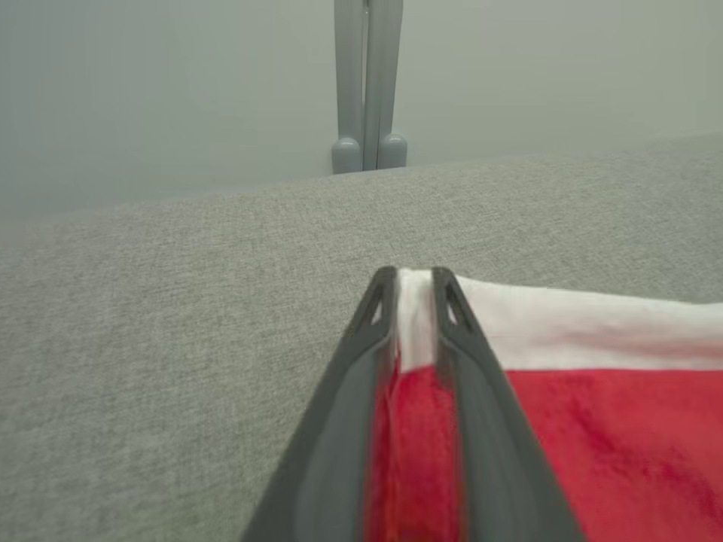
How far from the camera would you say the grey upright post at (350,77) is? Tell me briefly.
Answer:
About 43.8 centimetres.
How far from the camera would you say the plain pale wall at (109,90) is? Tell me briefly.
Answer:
About 38.9 centimetres.
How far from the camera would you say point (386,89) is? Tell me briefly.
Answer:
About 45.9 centimetres.
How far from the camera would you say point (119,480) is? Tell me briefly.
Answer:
About 10.0 centimetres.
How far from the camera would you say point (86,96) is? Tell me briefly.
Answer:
About 38.7 centimetres.
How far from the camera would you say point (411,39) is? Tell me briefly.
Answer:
About 42.0 centimetres.
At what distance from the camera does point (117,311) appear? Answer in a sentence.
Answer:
I'd estimate 13.9 centimetres.
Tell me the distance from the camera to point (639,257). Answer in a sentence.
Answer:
I'd estimate 15.8 centimetres.
